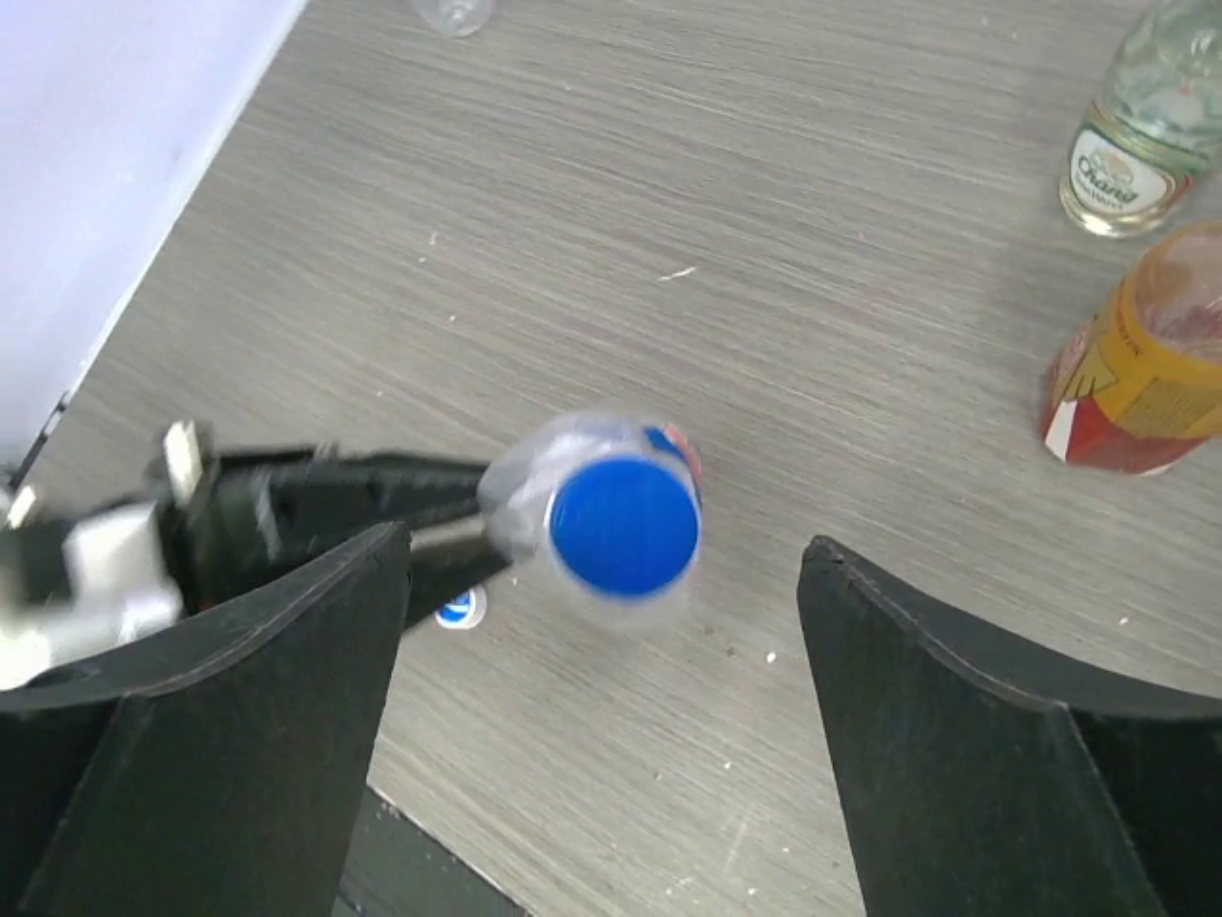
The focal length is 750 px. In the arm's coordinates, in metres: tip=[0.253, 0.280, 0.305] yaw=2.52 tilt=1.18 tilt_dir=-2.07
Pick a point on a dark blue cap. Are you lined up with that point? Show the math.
Dark blue cap: pixel (621, 522)
Spot straight below the gripper: (602, 549)
Gap right in the picture ≈ 0.005 m
Gap up in the picture ≈ 0.006 m
Picture right, in the arm's axes = (cos(yaw), sin(yaw)) = (cos(2.52), sin(2.52)) = (-0.813, 0.582)
Picture up, in the arm's axes = (-sin(yaw), cos(yaw)) = (-0.582, -0.813)
Move = gap right × picture right + gap up × picture up = 0.005 × (-0.813, 0.582) + 0.006 × (-0.582, -0.813) = (-0.008, -0.002) m
New position = tip + move = (0.253, 0.280) + (-0.008, -0.002) = (0.245, 0.278) m
Distance to move = √((-0.008)² + (-0.002)²) = 0.008 m
Lined up (within 0.02 m)? 0.008 < 0.02, so yes
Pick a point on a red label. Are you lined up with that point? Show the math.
Red label: pixel (1123, 440)
Spot straight below the gripper: (602, 549)
Gap right in the picture ≈ 0.174 m
Gap up in the picture ≈ 0.077 m
Picture right, in the arm's axes = (cos(yaw), sin(yaw)) = (cos(2.52), sin(2.52)) = (-0.813, 0.582)
Picture up, in the arm's axes = (-sin(yaw), cos(yaw)) = (-0.582, -0.813)
Move = gap right × picture right + gap up × picture up = 0.174 × (-0.813, 0.582) + 0.077 × (-0.582, -0.813) = (-0.186, 0.039) m
New position = tip + move = (0.253, 0.280) + (-0.186, 0.039) = (0.067, 0.319) m
Distance to move = √((-0.186)² + 0.039²) = 0.190 m
Lined up (within 0.02 m)? 0.190 ≥ 0.02, so no
